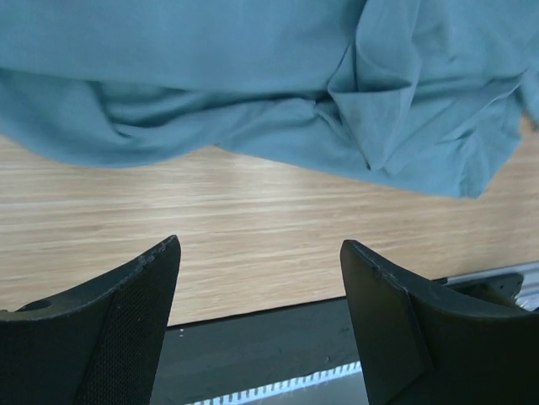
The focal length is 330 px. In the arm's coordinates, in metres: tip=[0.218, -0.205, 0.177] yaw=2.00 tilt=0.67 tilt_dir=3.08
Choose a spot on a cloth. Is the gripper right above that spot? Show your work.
Cloth: at (407, 94)
Where the gripper would land: (200, 174)
Gap right in the image ~ 0.157 m
Gap up in the image ~ 0.068 m
Image right, in the arm's axes = (cos(yaw), sin(yaw)) = (cos(2.00), sin(2.00)) = (-0.416, 0.909)
Image up, in the arm's axes = (-sin(yaw), cos(yaw)) = (-0.909, -0.416)
Move = gap right * image right + gap up * image up = 0.157 * (-0.416, 0.909) + 0.068 * (-0.909, -0.416) = (-0.127, 0.114) m
New position = tip + move = (0.218, -0.205) + (-0.127, 0.114) = (0.091, -0.091) m
Distance to move = sqrt((-0.127)**2 + 0.114**2) = 0.171 m
Lined up (within 0.02 m)? 0.171 >= 0.02, so no
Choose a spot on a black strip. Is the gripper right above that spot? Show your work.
Black strip: at (217, 358)
Where the gripper would land: (200, 174)
Gap right in the image ~ 0.008 m
Gap up in the image ~ -0.209 m
Image right, in the arm's axes = (cos(yaw), sin(yaw)) = (cos(2.00), sin(2.00)) = (-0.416, 0.909)
Image up, in the arm's axes = (-sin(yaw), cos(yaw)) = (-0.909, -0.416)
Move = gap right * image right + gap up * image up = 0.008 * (-0.416, 0.909) + (-0.209) * (-0.909, -0.416) = (0.187, 0.094) m
New position = tip + move = (0.218, -0.205) + (0.187, 0.094) = (0.405, -0.111) m
Distance to move = sqrt(0.187**2 + 0.094**2) = 0.209 m
Lined up (within 0.02 m)? 0.209 >= 0.02, so no
